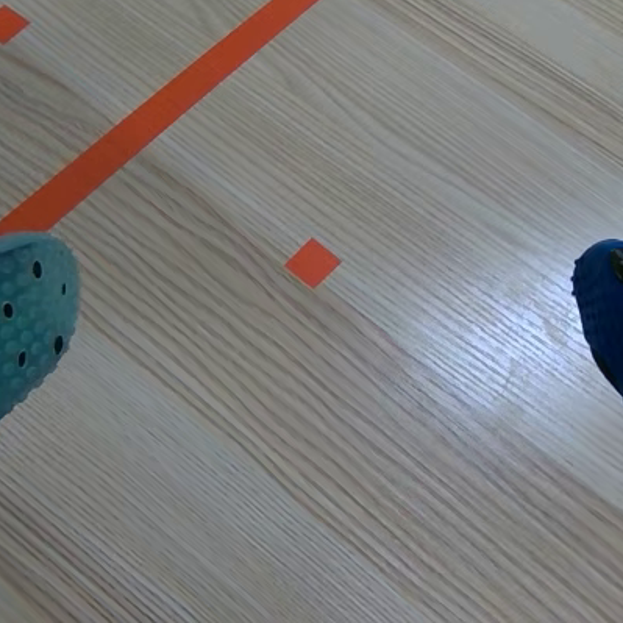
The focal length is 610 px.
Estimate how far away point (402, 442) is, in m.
0.270
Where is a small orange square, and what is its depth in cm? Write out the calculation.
Pixel: (313, 263)
Edges: (298, 277), (327, 249)
Span in pixels = sqrt((327 - 298)**2 + (277 - 249)**2) = 40 px
True span ~ 2.0 cm
Depth = focal length * true span / span in pixels = 610 * 2.0 / 40 = 30.5 cm
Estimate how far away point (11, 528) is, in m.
0.236
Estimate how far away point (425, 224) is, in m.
0.315
